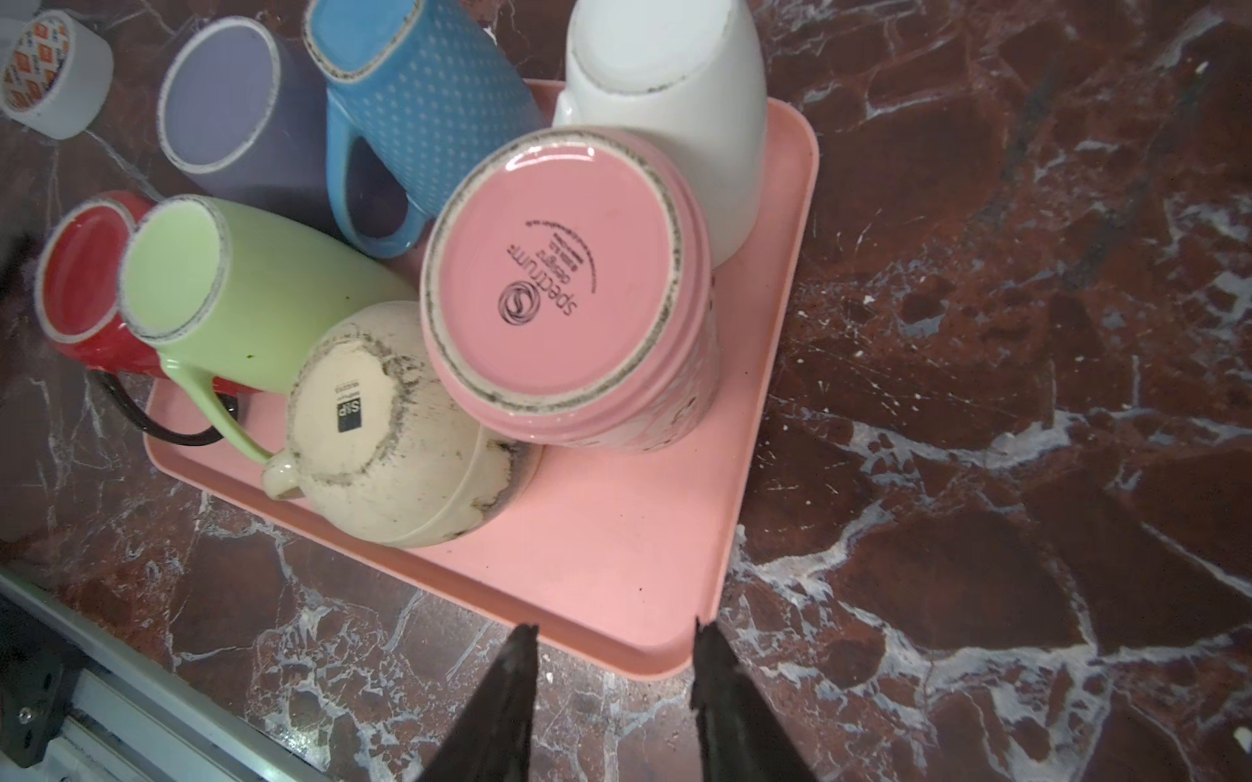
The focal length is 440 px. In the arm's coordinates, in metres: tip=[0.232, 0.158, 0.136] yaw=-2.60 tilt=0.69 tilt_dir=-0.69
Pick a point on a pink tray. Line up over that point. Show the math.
Pink tray: at (597, 560)
Spot straight below the gripper: (673, 552)
Gap right in the picture ≈ -0.038 m
Gap up in the picture ≈ -0.005 m
Picture right, in the arm's axes = (cos(yaw), sin(yaw)) = (cos(-2.60), sin(-2.60)) = (-0.857, -0.516)
Picture up, in the arm's axes = (-sin(yaw), cos(yaw)) = (0.516, -0.857)
Move = gap right × picture right + gap up × picture up = -0.038 × (-0.857, -0.516) + (-0.005) × (0.516, -0.857) = (0.030, 0.024) m
New position = tip + move = (0.232, 0.158) + (0.030, 0.024) = (0.262, 0.182) m
Length of the move = √(0.030² + 0.024²) = 0.038 m
Lined up before moving (within 0.02 m)? 0.038 ≥ 0.02, so no
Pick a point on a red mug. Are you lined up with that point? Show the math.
Red mug: at (102, 340)
Spot straight below the gripper: (673, 552)
Gap right in the picture ≈ -0.253 m
Gap up in the picture ≈ 0.094 m
Picture right, in the arm's axes = (cos(yaw), sin(yaw)) = (cos(-2.60), sin(-2.60)) = (-0.857, -0.516)
Picture up, in the arm's axes = (-sin(yaw), cos(yaw)) = (0.516, -0.857)
Move = gap right × picture right + gap up × picture up = -0.253 × (-0.857, -0.516) + 0.094 × (0.516, -0.857) = (0.265, 0.050) m
New position = tip + move = (0.232, 0.158) + (0.265, 0.050) = (0.497, 0.208) m
Length of the move = √(0.265² + 0.050²) = 0.270 m
Lined up (within 0.02 m)? 0.270 ≥ 0.02, so no
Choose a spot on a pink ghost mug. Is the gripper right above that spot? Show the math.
Pink ghost mug: at (567, 272)
Spot straight below the gripper: (673, 552)
Gap right in the picture ≈ -0.013 m
Gap up in the picture ≈ 0.085 m
Picture right, in the arm's axes = (cos(yaw), sin(yaw)) = (cos(-2.60), sin(-2.60)) = (-0.857, -0.516)
Picture up, in the arm's axes = (-sin(yaw), cos(yaw)) = (0.516, -0.857)
Move = gap right × picture right + gap up × picture up = -0.013 × (-0.857, -0.516) + 0.085 × (0.516, -0.857) = (0.055, -0.066) m
New position = tip + move = (0.232, 0.158) + (0.055, -0.066) = (0.287, 0.092) m
Length of the move = √(0.055² + (-0.066)²) = 0.086 m
Lined up (within 0.02 m)? 0.086 ≥ 0.02, so no
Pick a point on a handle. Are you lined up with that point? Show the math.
Handle: at (341, 131)
Spot straight below the gripper: (673, 552)
Gap right in the picture ≈ -0.125 m
Gap up in the picture ≈ 0.170 m
Picture right, in the arm's axes = (cos(yaw), sin(yaw)) = (cos(-2.60), sin(-2.60)) = (-0.857, -0.516)
Picture up, in the arm's axes = (-sin(yaw), cos(yaw)) = (0.516, -0.857)
Move = gap right × picture right + gap up × picture up = -0.125 × (-0.857, -0.516) + 0.170 × (0.516, -0.857) = (0.195, -0.081) m
New position = tip + move = (0.232, 0.158) + (0.195, -0.081) = (0.427, 0.077) m
Length of the move = √(0.195² + (-0.081)²) = 0.211 m
Lined up (within 0.02 m)? 0.211 ≥ 0.02, so no
